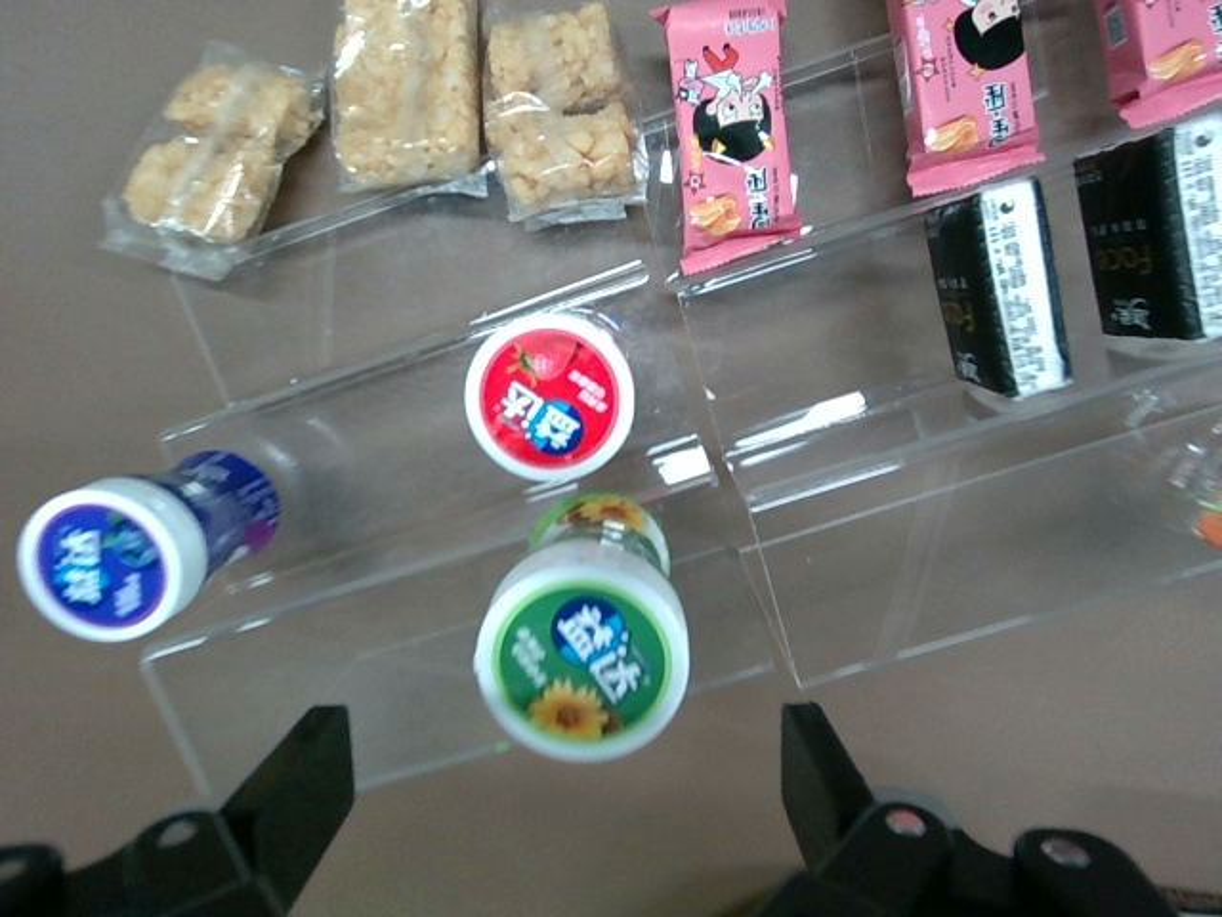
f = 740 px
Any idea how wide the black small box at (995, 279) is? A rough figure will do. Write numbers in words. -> Forty-five millimetres
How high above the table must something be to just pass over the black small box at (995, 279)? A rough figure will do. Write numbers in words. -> One hundred forty-five millimetres
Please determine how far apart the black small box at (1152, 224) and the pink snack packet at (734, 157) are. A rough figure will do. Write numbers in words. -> One hundred fifty-nine millimetres
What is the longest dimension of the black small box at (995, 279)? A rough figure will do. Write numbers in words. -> Seventy-two millimetres
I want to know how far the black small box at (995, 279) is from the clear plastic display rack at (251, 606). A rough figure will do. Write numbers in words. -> Four hundred twenty millimetres
